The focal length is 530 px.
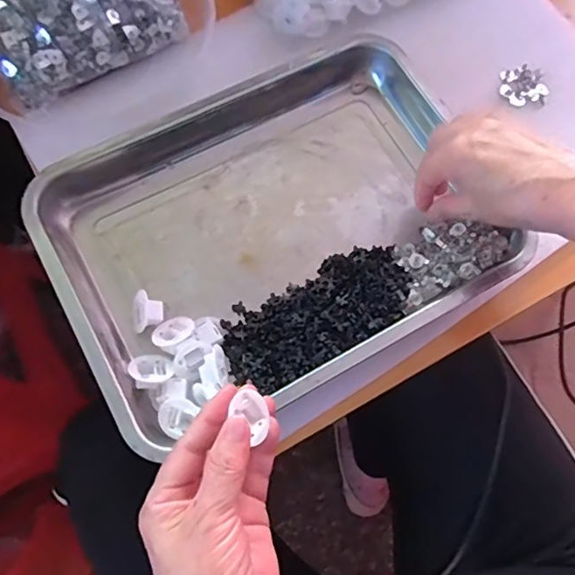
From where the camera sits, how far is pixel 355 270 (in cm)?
45.3

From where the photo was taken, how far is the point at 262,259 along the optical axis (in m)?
0.468

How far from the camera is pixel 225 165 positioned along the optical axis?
506mm

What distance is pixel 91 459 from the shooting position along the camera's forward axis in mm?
481

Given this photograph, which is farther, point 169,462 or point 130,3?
point 130,3

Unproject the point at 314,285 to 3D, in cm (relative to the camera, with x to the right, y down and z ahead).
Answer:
(2.3, -0.2, 45.1)

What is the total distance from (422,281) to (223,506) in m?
0.263

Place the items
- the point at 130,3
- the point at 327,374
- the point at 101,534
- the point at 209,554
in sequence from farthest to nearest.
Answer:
the point at 130,3 > the point at 101,534 > the point at 327,374 > the point at 209,554

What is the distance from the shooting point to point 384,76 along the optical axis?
1.702ft

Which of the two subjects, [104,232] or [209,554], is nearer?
[209,554]

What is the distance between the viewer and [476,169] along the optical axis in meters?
0.369

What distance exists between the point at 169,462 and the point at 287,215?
25.1cm

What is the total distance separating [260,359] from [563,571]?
0.287m

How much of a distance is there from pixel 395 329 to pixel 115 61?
37.6 centimetres

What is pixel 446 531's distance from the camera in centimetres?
50.1

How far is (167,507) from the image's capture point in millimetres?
304

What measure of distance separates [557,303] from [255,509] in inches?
19.85

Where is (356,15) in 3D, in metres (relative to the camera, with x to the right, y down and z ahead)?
(0.072, -0.278, 0.552)

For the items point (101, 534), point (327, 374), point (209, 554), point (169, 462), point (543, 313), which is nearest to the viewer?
point (209, 554)

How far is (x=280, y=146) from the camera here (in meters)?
0.514

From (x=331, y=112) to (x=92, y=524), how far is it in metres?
0.436

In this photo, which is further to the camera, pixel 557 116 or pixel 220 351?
pixel 557 116

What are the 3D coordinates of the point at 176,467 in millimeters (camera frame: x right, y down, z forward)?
(-66, 108, 314)
